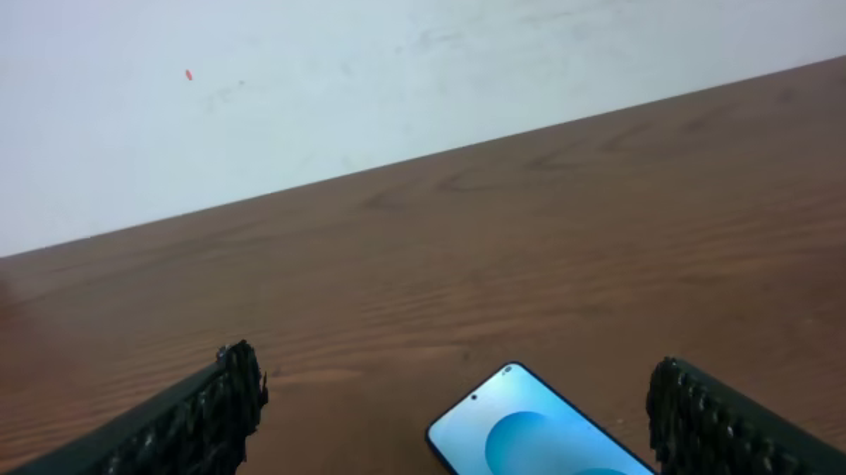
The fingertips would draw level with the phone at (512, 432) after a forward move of 0.10 m.
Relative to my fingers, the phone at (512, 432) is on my right.
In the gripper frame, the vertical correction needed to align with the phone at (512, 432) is 0.14 m down.
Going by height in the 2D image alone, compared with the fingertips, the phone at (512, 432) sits lower.
